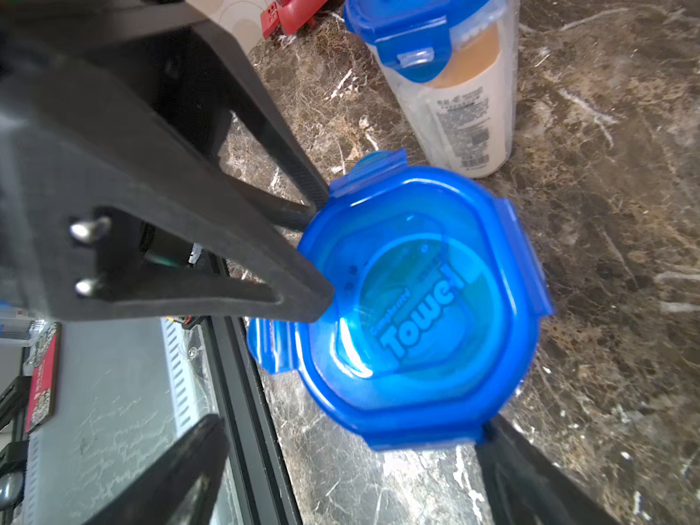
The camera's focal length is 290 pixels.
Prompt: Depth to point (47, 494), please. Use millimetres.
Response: I'd estimate 437 mm.

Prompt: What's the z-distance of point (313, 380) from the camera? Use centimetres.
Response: The depth is 10.2 cm.

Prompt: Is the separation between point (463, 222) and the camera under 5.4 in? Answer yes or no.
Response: yes

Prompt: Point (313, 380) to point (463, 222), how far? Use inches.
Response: Roughly 2.8 in.

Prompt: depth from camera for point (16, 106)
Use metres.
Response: Its depth is about 0.047 m.

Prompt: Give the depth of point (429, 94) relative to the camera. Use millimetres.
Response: That's 164 mm.

